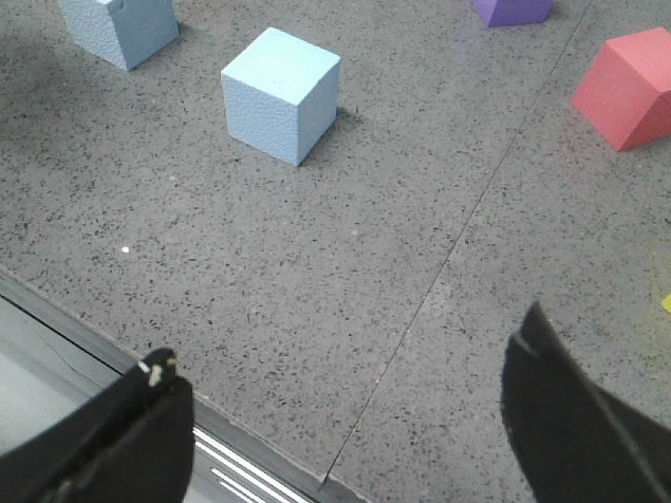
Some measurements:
Need depth of point (386, 79) from the camera. [centimetres] Leave out the unit. 43.9
From the camera, how far is point (435, 159)? [centimetres] Leave out the unit. 39.5
Give the depth of point (498, 219) relative to the camera. [centimetres] Leave out the unit. 36.8
Report the point-to-point distance between point (435, 159) and point (498, 219). [centimetres] Leave out the unit. 6.7
